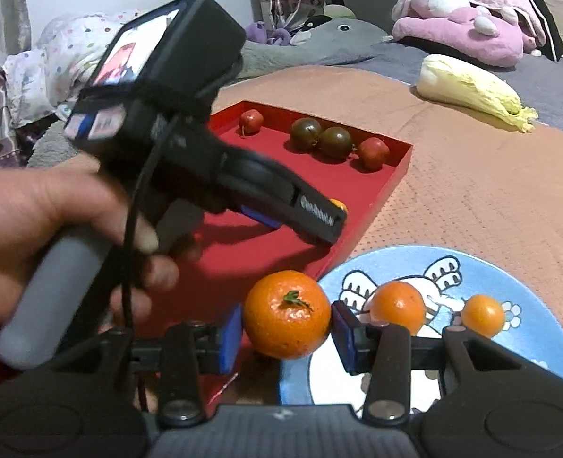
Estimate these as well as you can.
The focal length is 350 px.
Is the cabbage at 472,91 located more distant from the camera compared to the stemmed orange at 285,321? Return JSON. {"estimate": true}
Depth reading at the bench at 491,197? [cm] Return JSON. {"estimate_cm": 32.5}
How far from the camera would you say the spot at 121,112 is? [cm] Return JSON. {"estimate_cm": 11.9}
Is the blue plate at 529,292 or the spot at 517,205 the nearer one? Return JSON. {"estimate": "blue plate at 529,292"}
From the camera's point of view, is the spot at 513,337 or the spot at 334,17 farther away? Return JSON. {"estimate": "spot at 334,17"}
